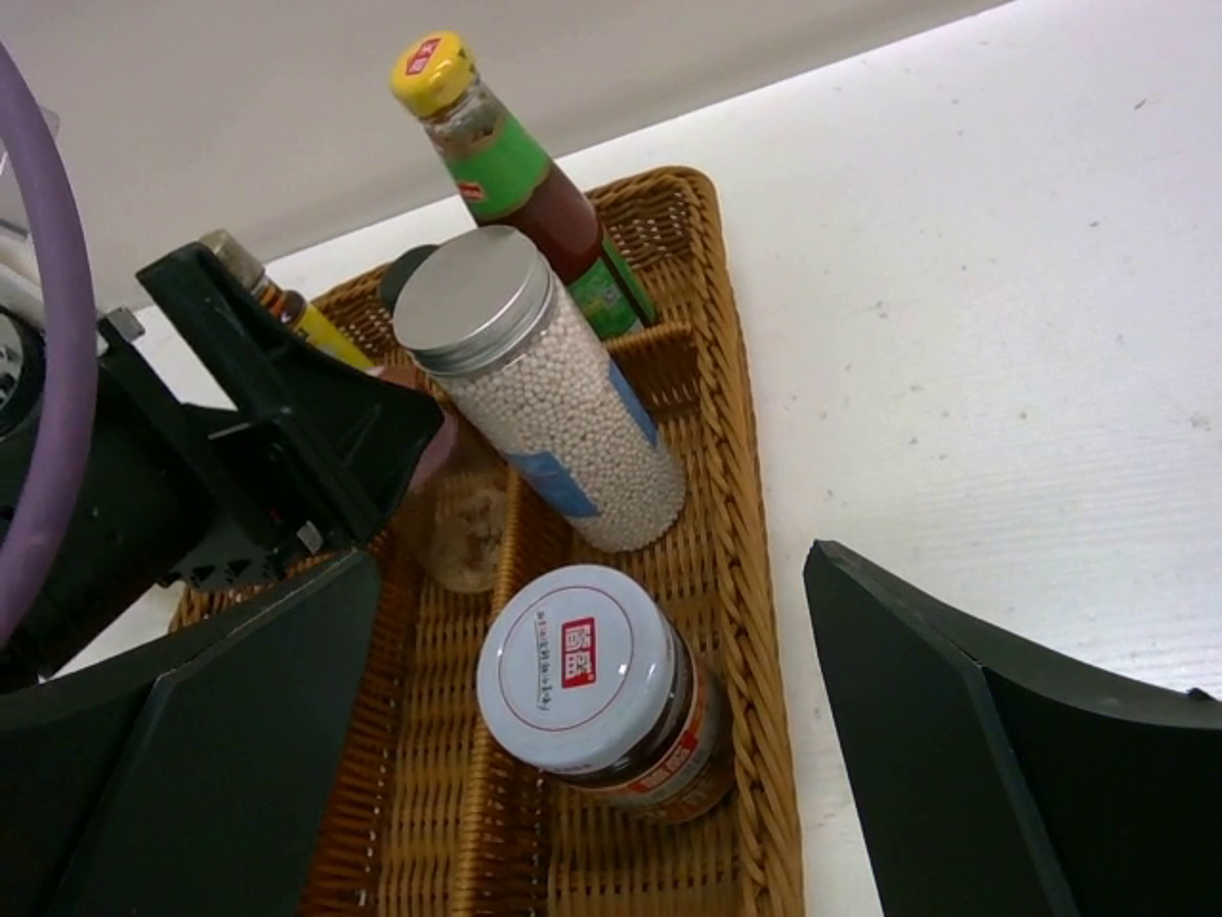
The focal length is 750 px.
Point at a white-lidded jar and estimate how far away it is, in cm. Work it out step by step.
Pixel: (596, 696)
Endpoints: (572, 783), (658, 610)
Size in the image = sqrt((658 - 572)^2 + (783 - 610)^2) = 193 px
Physical size ≈ 5.5 cm
Depth = focal length * physical size / size in the image = 750 * 5.5 / 193 = 21.4 cm
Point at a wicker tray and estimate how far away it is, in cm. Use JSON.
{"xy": [440, 826], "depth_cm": 31.5}
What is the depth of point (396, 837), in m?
0.321
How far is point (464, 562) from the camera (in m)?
0.382
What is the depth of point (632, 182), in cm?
42.0
